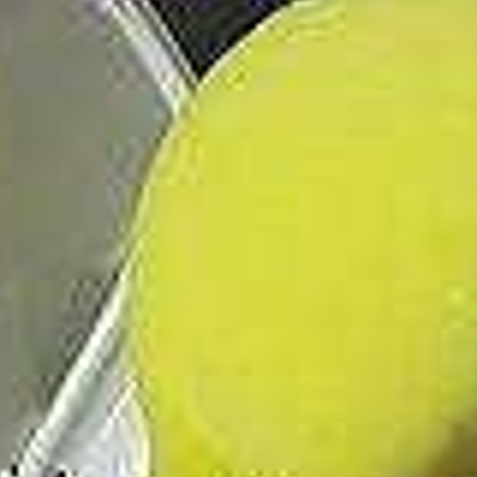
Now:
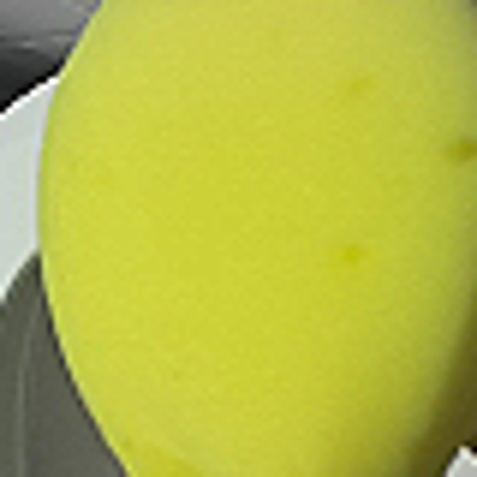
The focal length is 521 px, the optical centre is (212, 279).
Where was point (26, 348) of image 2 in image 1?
hidden
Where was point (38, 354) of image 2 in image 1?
hidden
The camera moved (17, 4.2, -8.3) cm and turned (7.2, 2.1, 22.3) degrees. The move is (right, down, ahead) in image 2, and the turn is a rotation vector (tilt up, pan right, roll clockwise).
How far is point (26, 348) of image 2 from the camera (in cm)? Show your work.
Same point in image 1: hidden, so can't triangulate
Estimated depth ~ 34.9 cm
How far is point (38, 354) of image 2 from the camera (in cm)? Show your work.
Same point in image 1: hidden, so can't triangulate
Estimated depth ~ 35.5 cm
